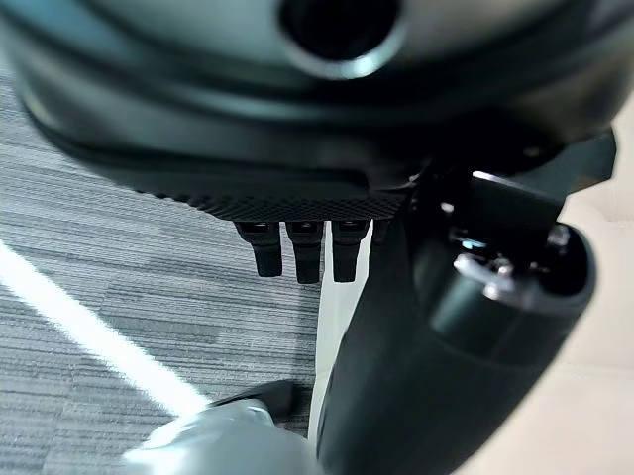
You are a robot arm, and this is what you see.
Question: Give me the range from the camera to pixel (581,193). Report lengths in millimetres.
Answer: Pixel (581,193) sits about 317 mm away.

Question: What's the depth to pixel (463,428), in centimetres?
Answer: It's roughly 7.4 cm from the lens.

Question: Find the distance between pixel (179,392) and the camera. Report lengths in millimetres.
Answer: About 565 mm from the camera.

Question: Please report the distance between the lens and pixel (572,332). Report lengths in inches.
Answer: The depth is 2.6 in.

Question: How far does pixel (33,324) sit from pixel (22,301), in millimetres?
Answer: I'd say 49 mm.

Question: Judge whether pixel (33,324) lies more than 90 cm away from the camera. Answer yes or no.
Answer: No

